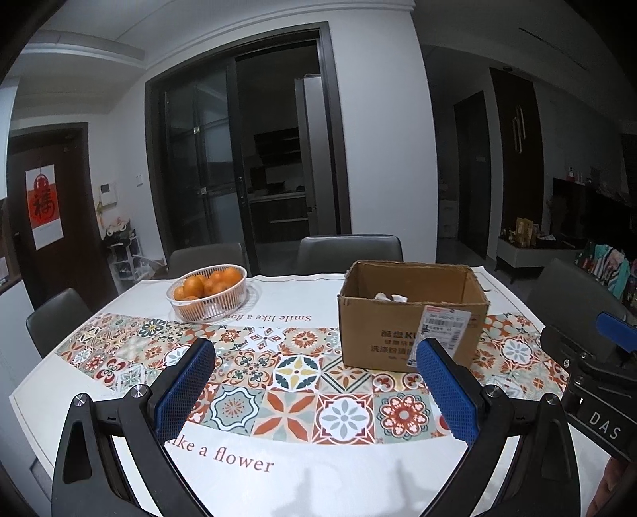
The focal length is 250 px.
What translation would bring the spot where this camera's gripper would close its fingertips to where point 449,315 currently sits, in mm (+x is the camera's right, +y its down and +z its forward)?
(194, 30, 183)

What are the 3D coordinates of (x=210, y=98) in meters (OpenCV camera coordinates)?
(-0.809, -1.324, 1.409)

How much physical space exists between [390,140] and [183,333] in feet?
4.833

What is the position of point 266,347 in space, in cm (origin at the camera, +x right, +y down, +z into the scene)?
(-10.5, 16.5, 49.8)

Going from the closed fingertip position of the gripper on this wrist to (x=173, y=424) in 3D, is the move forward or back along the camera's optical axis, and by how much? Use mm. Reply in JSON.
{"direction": "back", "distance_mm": 68}

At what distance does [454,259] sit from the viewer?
2668 millimetres

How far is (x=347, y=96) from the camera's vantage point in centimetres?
123.7

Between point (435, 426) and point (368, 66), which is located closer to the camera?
point (435, 426)

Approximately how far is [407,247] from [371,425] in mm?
1434

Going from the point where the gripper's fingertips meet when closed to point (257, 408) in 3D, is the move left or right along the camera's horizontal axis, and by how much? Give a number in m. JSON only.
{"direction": "left", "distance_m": 0.095}

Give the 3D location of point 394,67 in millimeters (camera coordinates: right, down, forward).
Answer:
(504, -1296, 1101)

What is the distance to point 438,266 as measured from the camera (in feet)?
1.417

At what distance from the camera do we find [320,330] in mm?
540

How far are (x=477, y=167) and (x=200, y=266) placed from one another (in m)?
3.263

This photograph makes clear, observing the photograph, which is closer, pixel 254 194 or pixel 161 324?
pixel 161 324

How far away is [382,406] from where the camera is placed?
0.331 m

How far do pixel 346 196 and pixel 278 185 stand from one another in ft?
8.116

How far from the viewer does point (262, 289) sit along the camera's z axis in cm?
76.2

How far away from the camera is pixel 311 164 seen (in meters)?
1.650

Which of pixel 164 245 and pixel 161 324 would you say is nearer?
pixel 161 324

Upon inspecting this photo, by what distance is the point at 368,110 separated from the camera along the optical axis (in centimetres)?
125.8

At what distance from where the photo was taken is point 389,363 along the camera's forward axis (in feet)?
1.268

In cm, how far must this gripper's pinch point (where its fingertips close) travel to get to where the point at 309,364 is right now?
34.3

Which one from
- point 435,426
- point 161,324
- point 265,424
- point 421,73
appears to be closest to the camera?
point 435,426

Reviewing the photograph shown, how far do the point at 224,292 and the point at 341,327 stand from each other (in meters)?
0.347

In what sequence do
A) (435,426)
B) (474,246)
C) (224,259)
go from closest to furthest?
(435,426) → (224,259) → (474,246)

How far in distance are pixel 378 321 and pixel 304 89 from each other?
1783 millimetres
